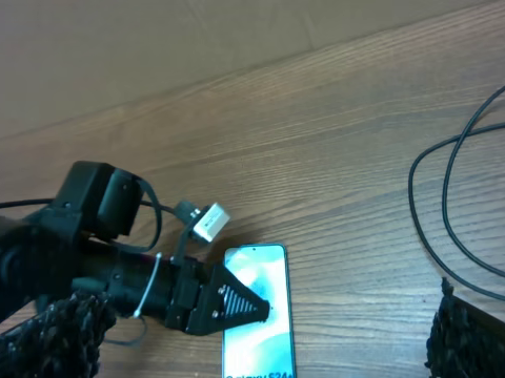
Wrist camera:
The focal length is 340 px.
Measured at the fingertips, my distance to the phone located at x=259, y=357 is 12.6 inches.
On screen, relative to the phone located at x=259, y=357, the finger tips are higher.
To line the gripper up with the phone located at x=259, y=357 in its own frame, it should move 0.6 inches to the left and 10.1 inches down.
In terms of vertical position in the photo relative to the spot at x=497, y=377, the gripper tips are further up.
